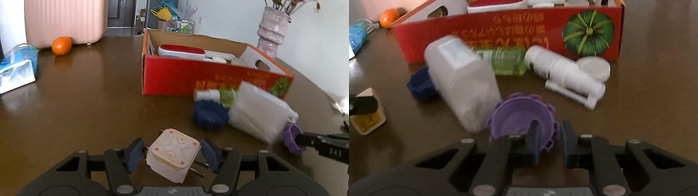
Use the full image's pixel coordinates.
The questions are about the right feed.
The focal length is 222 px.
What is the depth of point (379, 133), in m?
0.186
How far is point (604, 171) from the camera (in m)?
0.067
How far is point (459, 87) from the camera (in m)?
0.159
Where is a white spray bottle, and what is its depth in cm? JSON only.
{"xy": [564, 75], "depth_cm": 21.1}
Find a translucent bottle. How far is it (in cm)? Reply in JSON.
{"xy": [463, 79], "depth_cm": 15.8}
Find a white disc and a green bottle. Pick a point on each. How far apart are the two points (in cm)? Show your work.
White disc: pixel (594, 68), depth ≈ 22.7 cm
Green bottle: pixel (504, 60), depth ≈ 24.3 cm
Offset across the image ≈ 9.7 cm
Depth offset = 24.3 - 22.7 = 1.6 cm
Straight-line distance = sqrt(offset across the image^2 + depth offset^2) = sqrt(9.7^2 + 1.6^2) = 9.8 cm
